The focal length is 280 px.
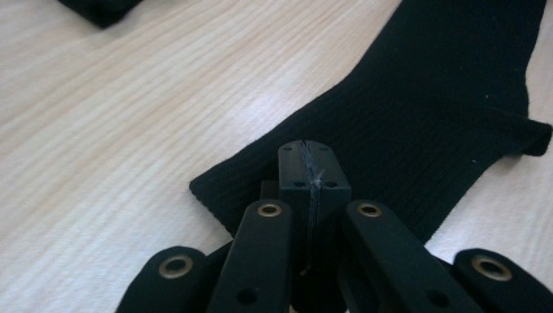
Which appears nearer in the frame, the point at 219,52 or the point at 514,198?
the point at 514,198

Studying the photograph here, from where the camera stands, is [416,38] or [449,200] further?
[416,38]

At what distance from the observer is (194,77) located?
143 millimetres

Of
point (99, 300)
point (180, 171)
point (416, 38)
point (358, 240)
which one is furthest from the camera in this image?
point (416, 38)

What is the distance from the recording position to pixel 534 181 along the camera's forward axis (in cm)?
12.0

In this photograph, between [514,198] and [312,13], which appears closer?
[514,198]

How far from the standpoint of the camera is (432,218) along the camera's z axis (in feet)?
0.30

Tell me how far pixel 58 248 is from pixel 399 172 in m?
0.12

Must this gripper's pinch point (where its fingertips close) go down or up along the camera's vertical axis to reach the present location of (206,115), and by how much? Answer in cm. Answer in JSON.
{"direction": "up", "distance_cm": 2.7}

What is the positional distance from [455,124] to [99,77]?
0.547 feet

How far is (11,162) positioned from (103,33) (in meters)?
0.08

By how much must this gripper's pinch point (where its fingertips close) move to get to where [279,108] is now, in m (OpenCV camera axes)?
(-0.008, -0.030, 0.022)

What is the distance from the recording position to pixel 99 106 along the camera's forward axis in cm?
13.1

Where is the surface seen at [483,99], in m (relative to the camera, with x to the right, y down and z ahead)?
(0.095, -0.026, 0.130)

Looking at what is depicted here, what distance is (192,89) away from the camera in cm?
13.9

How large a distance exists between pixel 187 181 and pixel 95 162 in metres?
0.04

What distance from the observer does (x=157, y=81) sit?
0.14 meters

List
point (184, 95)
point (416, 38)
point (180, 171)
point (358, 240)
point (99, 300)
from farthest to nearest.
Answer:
point (416, 38) > point (184, 95) > point (180, 171) > point (99, 300) > point (358, 240)

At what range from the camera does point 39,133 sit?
122mm

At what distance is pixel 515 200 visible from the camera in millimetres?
116

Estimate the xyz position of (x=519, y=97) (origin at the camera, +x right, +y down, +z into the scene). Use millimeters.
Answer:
(118, -29, 136)

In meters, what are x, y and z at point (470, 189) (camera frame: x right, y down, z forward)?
(0.073, 0.012, 0.105)

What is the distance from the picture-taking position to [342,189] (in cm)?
7.7

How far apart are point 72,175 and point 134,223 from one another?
3.5cm

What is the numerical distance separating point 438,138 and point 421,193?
30 millimetres

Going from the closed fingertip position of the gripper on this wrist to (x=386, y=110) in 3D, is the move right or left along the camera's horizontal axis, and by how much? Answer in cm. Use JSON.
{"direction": "right", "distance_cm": 3.8}

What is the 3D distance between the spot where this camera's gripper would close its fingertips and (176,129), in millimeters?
59
